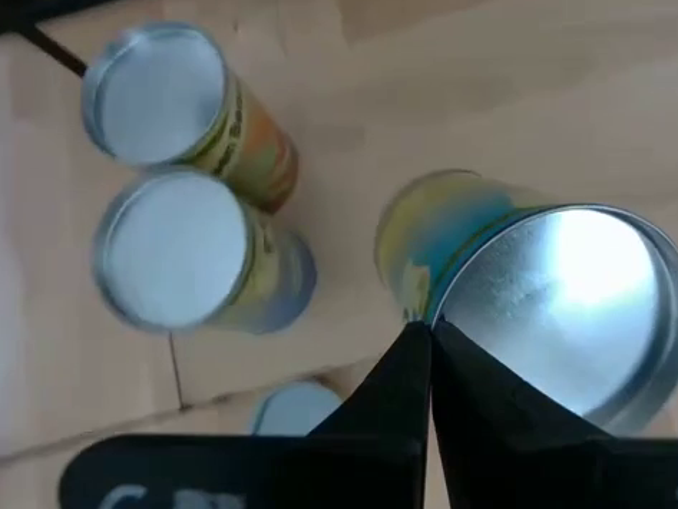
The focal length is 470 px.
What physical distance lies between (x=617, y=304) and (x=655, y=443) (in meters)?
0.088

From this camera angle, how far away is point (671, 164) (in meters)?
0.244

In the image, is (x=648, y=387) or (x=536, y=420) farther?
(x=648, y=387)

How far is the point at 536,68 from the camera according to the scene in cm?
27.1

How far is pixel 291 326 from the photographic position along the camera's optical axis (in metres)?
0.276

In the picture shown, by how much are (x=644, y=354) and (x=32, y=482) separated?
39.6 cm

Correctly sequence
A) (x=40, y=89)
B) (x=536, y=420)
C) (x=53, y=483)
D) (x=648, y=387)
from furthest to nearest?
1. (x=40, y=89)
2. (x=53, y=483)
3. (x=648, y=387)
4. (x=536, y=420)

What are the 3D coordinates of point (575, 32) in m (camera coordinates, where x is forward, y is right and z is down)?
(0.269, 0.144, -0.135)

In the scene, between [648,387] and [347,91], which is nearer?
[648,387]

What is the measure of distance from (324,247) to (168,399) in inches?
6.31

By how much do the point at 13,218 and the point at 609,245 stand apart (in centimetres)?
42.7

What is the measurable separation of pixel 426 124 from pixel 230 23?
0.198 m

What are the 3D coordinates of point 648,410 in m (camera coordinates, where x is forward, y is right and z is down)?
(0.110, 0.079, 0.040)

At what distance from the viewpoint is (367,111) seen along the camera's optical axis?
289 mm

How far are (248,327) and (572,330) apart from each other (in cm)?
16.6

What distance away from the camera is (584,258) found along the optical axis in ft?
0.351

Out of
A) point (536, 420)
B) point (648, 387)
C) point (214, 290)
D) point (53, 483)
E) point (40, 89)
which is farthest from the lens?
point (40, 89)

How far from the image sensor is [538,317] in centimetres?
11.1

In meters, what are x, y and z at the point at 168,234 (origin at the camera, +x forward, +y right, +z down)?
(0.199, -0.070, -0.008)

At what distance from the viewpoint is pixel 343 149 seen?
0.945 feet

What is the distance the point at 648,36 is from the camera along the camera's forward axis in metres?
0.259

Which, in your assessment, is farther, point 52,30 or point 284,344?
point 52,30

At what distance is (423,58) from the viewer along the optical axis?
0.287 m
